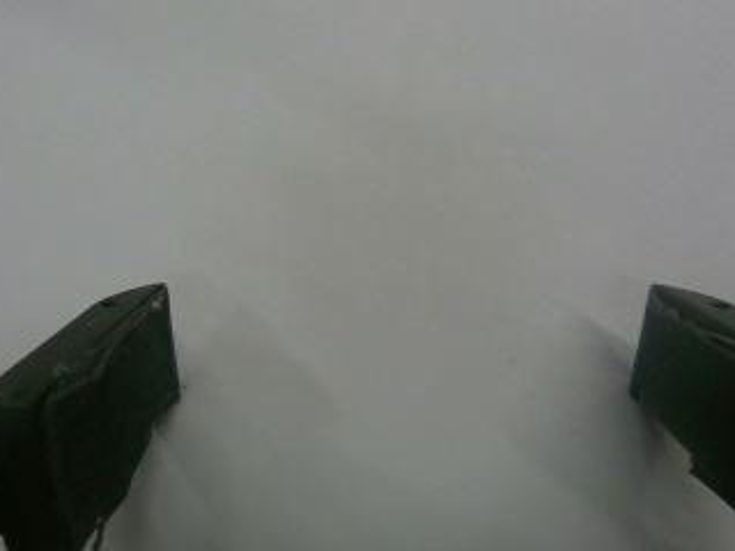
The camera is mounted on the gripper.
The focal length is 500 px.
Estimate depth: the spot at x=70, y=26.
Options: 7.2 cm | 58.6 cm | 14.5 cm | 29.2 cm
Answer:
14.5 cm
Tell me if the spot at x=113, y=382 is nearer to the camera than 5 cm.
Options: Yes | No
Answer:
No
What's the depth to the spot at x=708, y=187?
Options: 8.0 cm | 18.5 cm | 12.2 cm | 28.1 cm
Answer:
12.2 cm
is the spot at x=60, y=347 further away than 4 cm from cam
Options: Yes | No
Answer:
Yes
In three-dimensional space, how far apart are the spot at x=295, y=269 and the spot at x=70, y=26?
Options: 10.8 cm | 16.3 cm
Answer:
10.8 cm
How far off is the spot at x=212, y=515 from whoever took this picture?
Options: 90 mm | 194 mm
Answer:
90 mm
